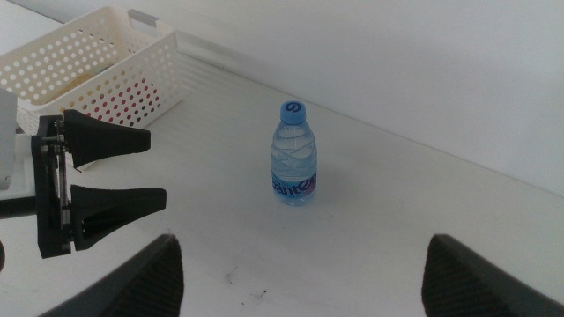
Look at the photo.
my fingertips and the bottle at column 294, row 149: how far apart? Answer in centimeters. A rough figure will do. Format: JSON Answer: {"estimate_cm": 39}
